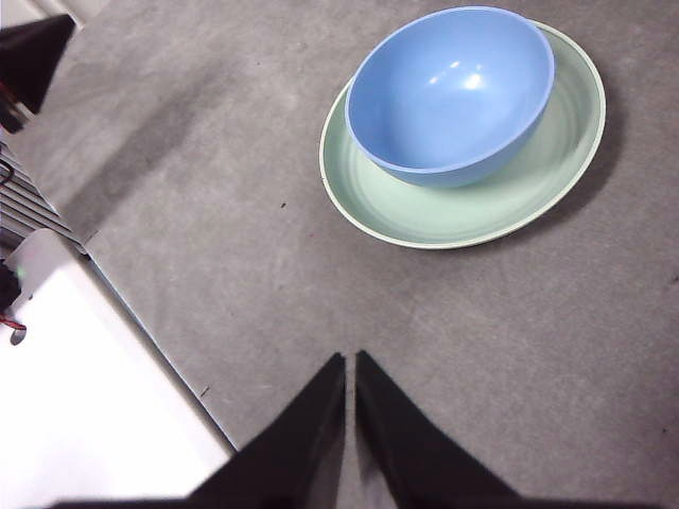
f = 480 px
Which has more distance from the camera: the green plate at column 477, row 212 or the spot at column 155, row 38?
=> The spot at column 155, row 38
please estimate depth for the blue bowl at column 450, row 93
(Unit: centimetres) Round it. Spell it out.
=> Thirty-seven centimetres
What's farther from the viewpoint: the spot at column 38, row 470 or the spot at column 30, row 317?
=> The spot at column 30, row 317
